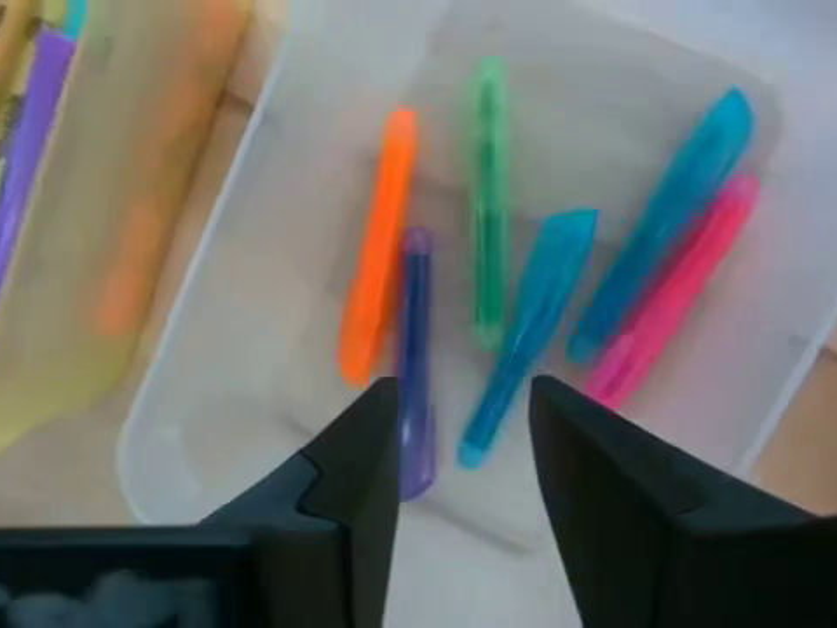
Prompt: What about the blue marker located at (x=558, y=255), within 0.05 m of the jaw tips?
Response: No

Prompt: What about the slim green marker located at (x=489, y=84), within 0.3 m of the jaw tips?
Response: Yes

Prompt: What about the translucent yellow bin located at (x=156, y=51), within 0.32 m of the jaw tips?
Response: Yes

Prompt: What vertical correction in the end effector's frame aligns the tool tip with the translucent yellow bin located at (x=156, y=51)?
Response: Up: 0.069 m

